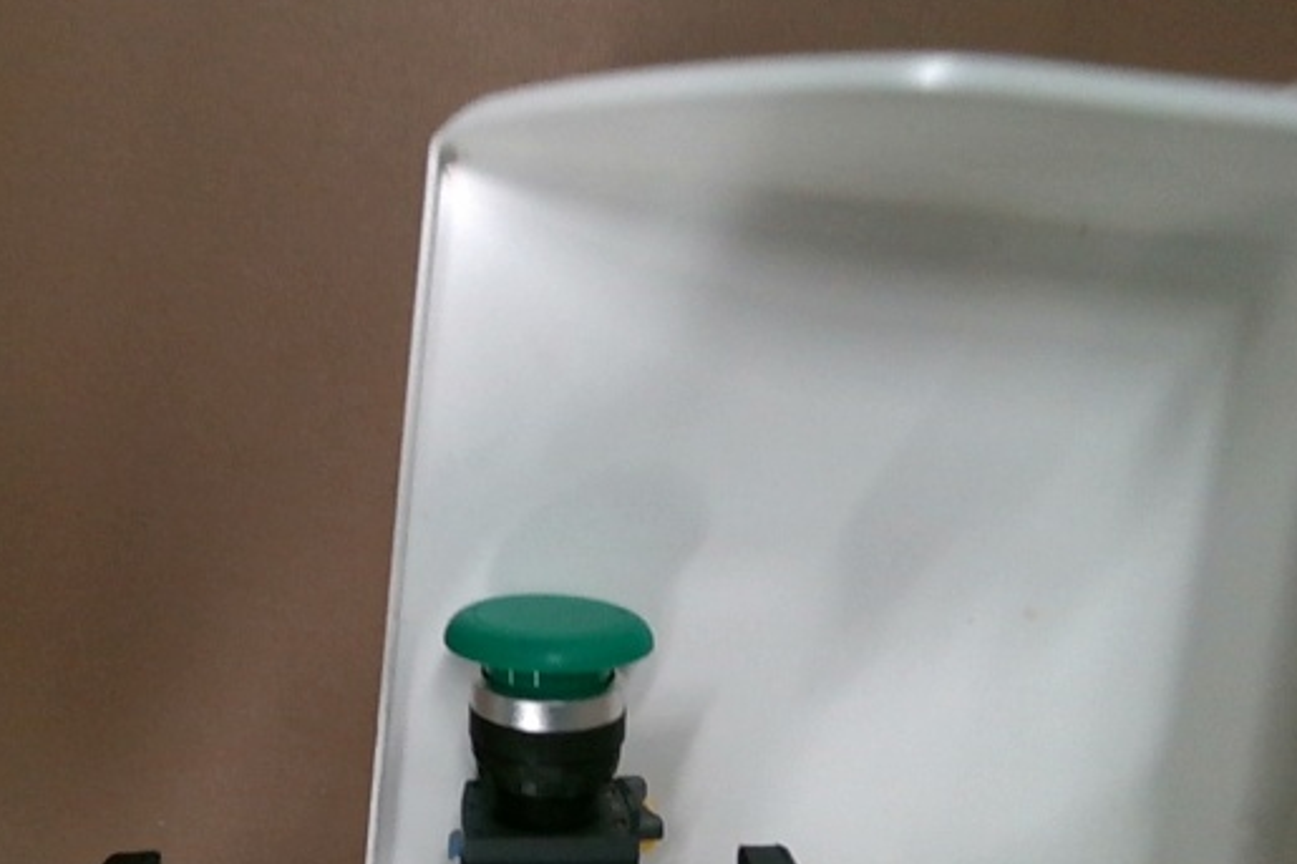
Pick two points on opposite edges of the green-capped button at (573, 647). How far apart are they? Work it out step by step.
Physical span ~ 3.5 cm
Edge pixels: (449, 647), (651, 647)
Span in the image = 651 - 449 = 202 px
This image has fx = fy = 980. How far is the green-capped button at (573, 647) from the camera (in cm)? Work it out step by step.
Distance from the camera = focal length * physical span / span in the image = 980 * 3.5 / 202 = 17.0 cm
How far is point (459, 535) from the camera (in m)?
0.20
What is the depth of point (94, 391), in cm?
27.6
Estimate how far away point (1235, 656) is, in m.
0.20
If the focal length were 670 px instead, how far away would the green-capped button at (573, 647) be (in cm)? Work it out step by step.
Distance from the camera = focal length * physical span / span in the image = 670 * 3.5 / 202 = 11.6 cm
